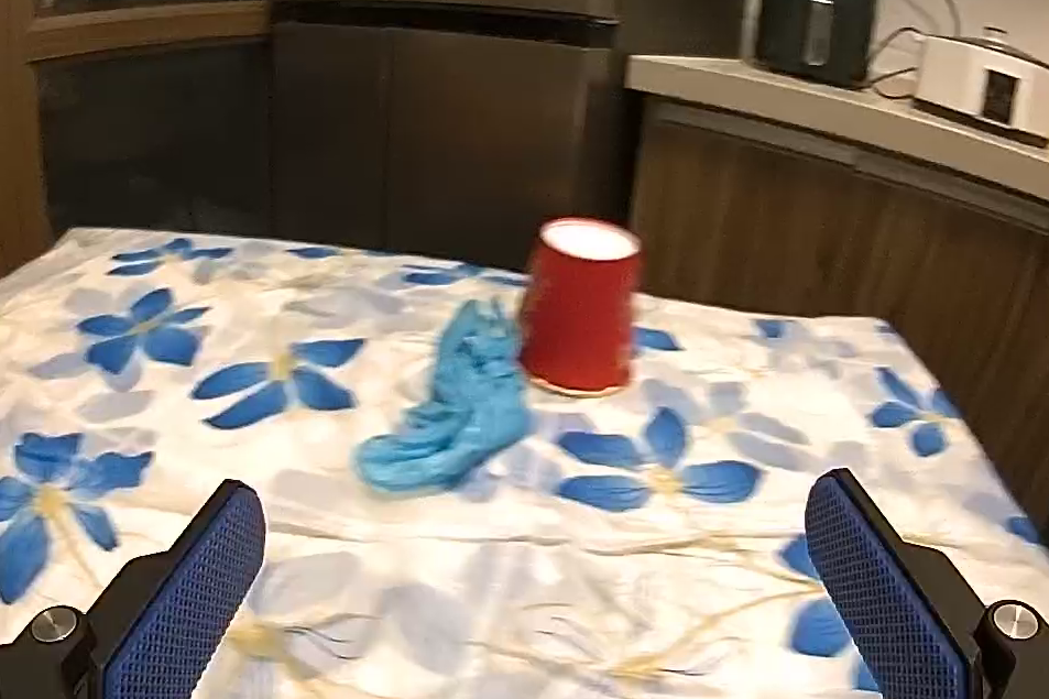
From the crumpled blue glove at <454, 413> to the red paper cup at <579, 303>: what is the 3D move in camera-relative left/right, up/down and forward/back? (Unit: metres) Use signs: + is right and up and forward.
0.061, 0.051, 0.050

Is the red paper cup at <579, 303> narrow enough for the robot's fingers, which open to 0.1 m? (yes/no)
yes

